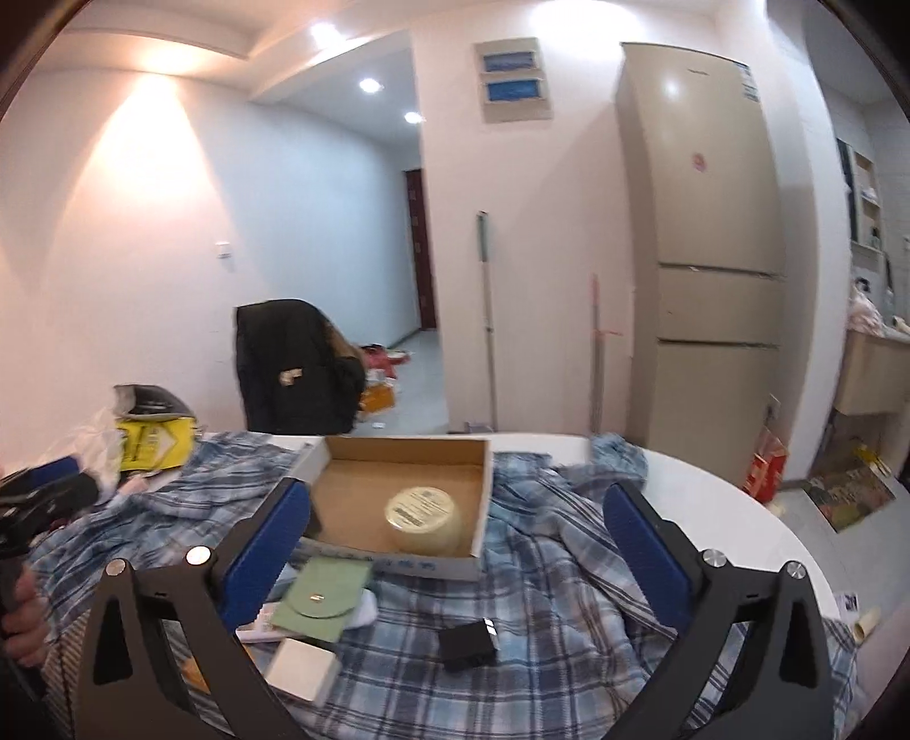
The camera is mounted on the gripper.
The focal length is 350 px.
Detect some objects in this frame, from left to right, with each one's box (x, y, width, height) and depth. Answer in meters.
black jacket: [235, 299, 131, 136], 1.449 m
green pouch: [271, 557, 100, 85], 0.243 m
cardboard box: [289, 437, 204, 144], 0.434 m
cardboard box: [360, 382, 35, 32], 2.387 m
red bag: [361, 344, 49, 35], 2.876 m
black box: [438, 619, 60, 53], 0.192 m

